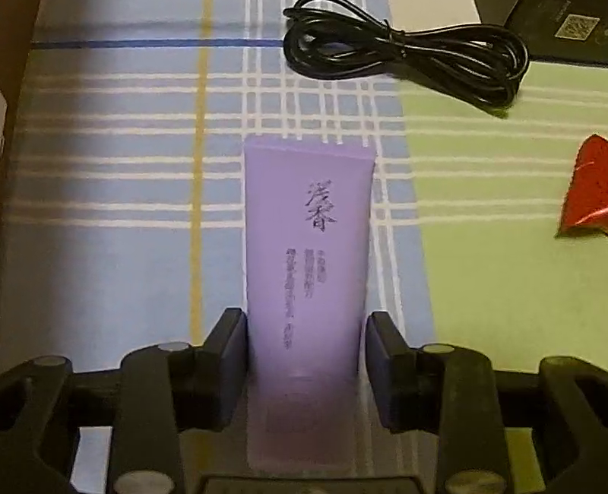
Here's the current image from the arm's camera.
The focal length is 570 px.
Question: Next, the distance between the point at 175,86 and the point at 569,238. (in millimetres)
Answer: 158

Question: What depth would a depth sensor at the camera report for the point at 62,61? (in millimetres)
Answer: 197

Question: Along the viewing direction, how far away is the point at 569,238? (in millimetres)
Answer: 197

Question: distance camera the point at 58,134
(in millimetres)
Answer: 187

